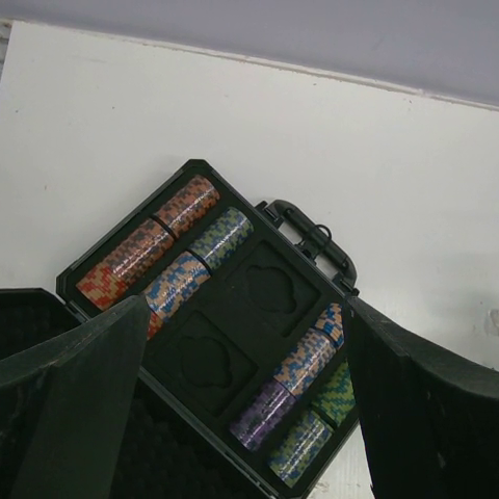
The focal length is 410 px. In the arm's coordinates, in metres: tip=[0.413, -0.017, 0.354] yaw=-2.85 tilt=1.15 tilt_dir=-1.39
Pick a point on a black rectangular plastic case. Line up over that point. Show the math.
Black rectangular plastic case: pixel (232, 311)
Going straight down, the gripper lands at: (190, 342)
Gap right in the image: about 0.041 m
Gap up in the image: about 0.033 m
Image right, in the arm's axes = (cos(yaw), sin(yaw)) = (cos(-2.85), sin(-2.85)) = (-0.958, -0.287)
Image up, in the arm's axes = (-sin(yaw), cos(yaw)) = (0.287, -0.958)
Move = gap right * image right + gap up * image up = 0.041 * (-0.958, -0.287) + 0.033 * (0.287, -0.958) = (-0.030, -0.043) m
Goal = tip + move = (0.413, -0.017) + (-0.030, -0.043) = (0.383, -0.060) m
Distance to move = sqrt((-0.030)^2 + (-0.043)^2) = 0.052 m
Lined up before moving (within 0.02 m)? 0.052 >= 0.02, so no
